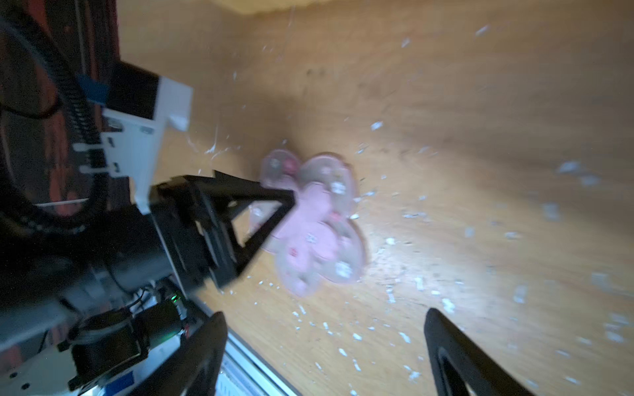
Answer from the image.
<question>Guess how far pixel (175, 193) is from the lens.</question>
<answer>roughly 6.1 inches</answer>
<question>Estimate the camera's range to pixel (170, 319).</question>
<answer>roughly 14.9 inches</answer>
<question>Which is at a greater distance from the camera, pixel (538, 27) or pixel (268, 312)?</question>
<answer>pixel (268, 312)</answer>
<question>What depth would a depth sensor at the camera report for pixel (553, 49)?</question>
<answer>roughly 4.8 inches</answer>
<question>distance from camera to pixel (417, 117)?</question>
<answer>roughly 6.4 inches</answer>
